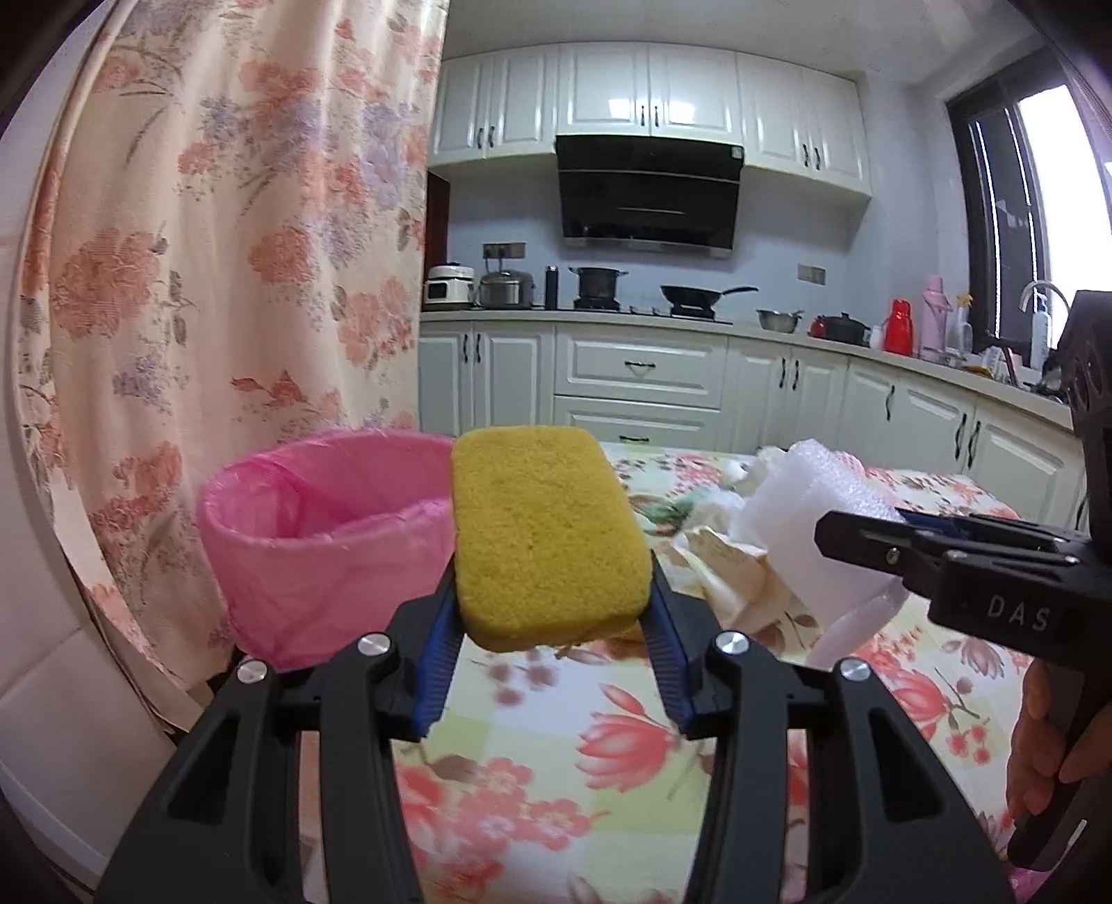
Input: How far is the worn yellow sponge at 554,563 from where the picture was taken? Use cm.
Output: Maybe 10.3 cm.
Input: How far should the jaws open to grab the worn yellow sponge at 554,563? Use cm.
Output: I'd estimate 4.8 cm.
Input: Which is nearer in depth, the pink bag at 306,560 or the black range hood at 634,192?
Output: The pink bag is closer to the camera.
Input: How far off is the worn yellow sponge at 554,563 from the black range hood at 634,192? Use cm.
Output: Straight line: 221.2 cm.
